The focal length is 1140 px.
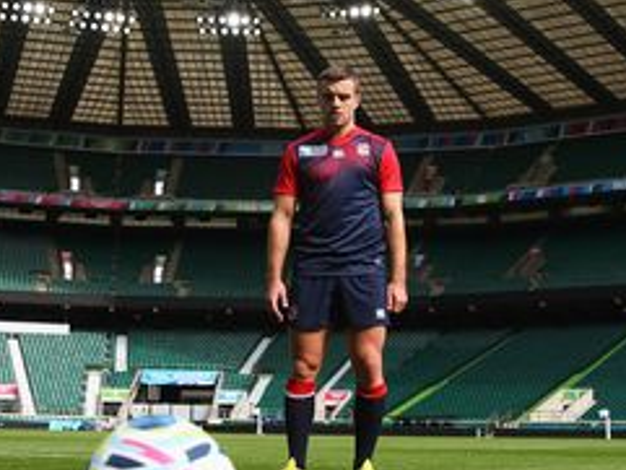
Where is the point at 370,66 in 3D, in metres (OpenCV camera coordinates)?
(2.57, -7.60, 51.34)

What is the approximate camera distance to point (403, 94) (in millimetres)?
54047

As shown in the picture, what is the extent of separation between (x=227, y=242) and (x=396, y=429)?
17.7 metres

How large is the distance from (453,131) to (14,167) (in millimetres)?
22156

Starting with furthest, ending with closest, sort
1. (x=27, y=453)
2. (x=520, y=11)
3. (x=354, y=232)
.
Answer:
(x=520, y=11) > (x=27, y=453) > (x=354, y=232)

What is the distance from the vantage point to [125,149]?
60.5m

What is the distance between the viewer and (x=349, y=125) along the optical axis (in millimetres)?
7695

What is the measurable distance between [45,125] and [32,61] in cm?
688

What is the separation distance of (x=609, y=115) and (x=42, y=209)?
2881 cm

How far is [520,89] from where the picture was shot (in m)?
52.0

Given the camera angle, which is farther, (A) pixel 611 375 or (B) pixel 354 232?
(A) pixel 611 375

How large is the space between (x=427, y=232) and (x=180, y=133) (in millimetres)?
14065

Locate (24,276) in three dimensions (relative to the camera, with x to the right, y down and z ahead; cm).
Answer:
(-1412, 203, 5629)

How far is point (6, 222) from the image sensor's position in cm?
5894

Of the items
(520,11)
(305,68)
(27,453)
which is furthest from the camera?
(305,68)

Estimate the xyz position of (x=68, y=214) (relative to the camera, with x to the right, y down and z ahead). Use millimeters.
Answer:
(-12739, -1095, 59921)

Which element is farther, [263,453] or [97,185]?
[97,185]

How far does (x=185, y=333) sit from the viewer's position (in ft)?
190

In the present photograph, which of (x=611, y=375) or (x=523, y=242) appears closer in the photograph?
(x=611, y=375)

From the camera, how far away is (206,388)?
177 ft

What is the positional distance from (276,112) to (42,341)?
1607 centimetres

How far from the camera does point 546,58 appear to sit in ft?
157

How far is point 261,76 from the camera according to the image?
5363 centimetres
